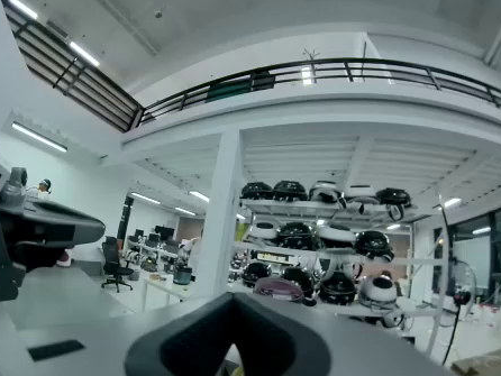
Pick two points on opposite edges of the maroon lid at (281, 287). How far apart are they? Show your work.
Actual size ≈ 24.8 cm
Edge pixels: (256, 283), (303, 292)
Apparent size = √((303 − 256)² + (292 − 283)²) = 48 px
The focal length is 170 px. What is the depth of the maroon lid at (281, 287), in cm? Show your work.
Depth = focal length × actual size / apparent size = 170 × 24.8 / 48 = 87.8 cm
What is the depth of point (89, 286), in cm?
215.6
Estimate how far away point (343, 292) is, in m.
1.160
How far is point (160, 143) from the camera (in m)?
2.274
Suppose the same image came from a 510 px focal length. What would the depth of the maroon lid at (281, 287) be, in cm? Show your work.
Depth = focal length × actual size / apparent size = 510 × 24.8 / 48 = 263.5 cm
